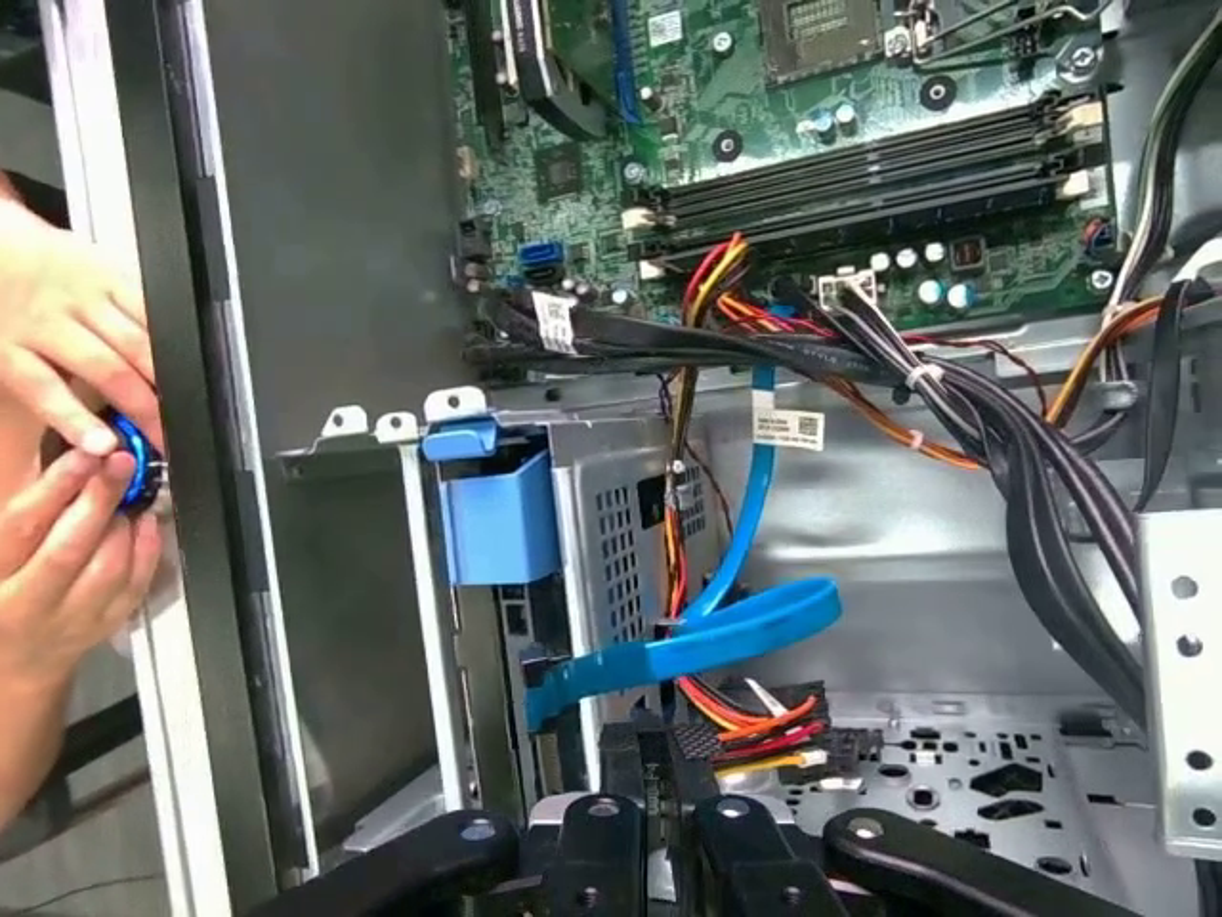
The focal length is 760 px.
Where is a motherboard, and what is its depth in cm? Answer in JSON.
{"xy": [913, 142], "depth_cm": 25.9}
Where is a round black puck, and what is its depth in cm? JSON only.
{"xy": [940, 90], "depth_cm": 26.1}
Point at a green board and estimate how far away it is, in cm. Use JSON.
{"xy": [545, 190], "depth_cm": 32.0}
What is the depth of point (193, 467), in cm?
19.5
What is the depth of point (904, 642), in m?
0.30
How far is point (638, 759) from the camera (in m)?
0.14
